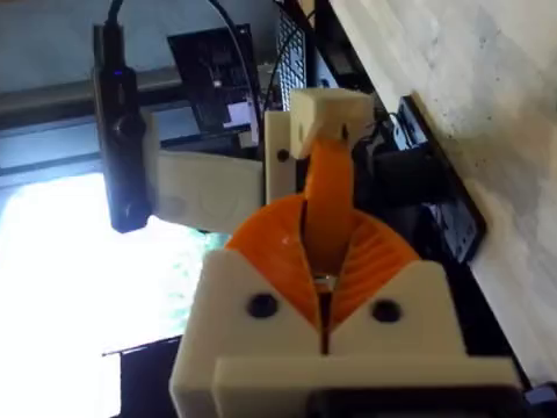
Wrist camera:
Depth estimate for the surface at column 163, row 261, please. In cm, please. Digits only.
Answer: 354.1
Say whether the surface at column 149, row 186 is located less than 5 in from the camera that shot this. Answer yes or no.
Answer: no
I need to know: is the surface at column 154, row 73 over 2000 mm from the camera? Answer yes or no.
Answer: yes
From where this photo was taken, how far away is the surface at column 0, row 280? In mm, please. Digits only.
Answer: 3312
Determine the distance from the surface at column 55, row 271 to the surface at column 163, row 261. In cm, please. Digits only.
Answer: 77.7
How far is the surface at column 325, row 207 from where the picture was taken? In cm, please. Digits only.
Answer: 17.7
